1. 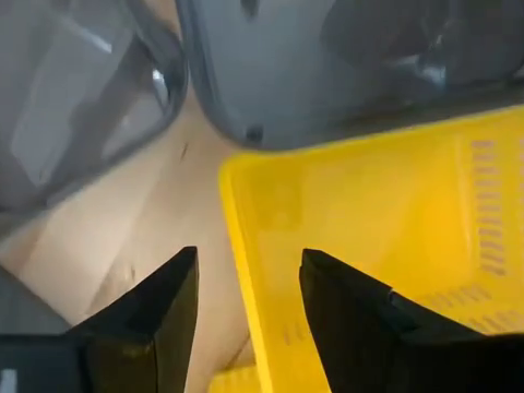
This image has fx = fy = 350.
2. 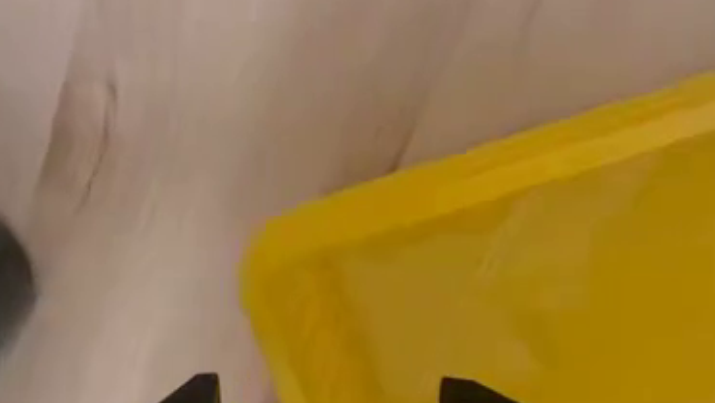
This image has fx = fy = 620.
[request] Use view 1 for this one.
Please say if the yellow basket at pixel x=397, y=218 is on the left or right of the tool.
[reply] right
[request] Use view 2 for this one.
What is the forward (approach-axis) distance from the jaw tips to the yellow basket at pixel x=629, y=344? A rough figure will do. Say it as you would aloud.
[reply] three inches
